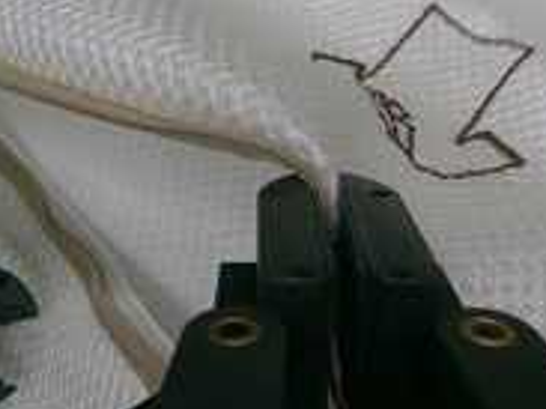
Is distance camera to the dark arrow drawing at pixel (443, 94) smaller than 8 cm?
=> no
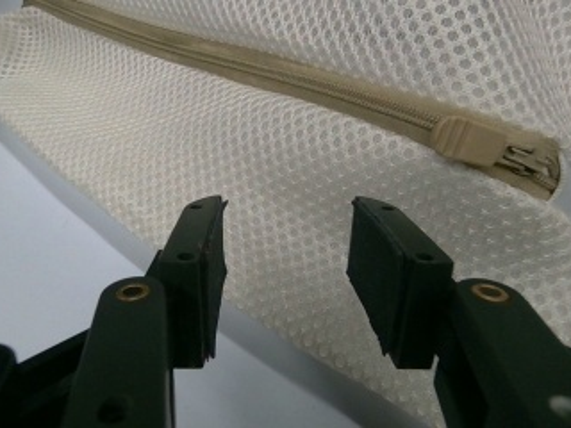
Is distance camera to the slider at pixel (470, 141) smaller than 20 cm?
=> yes
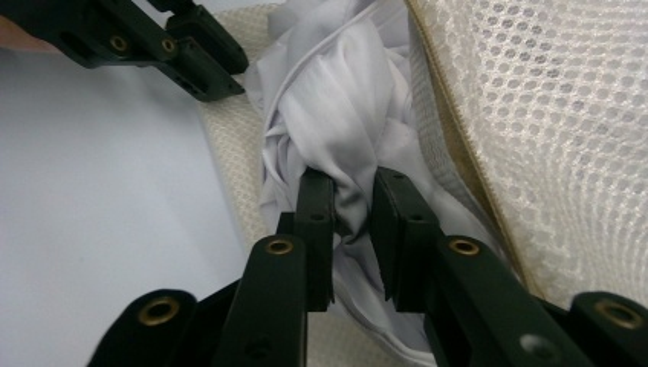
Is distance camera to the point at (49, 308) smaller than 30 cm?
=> yes
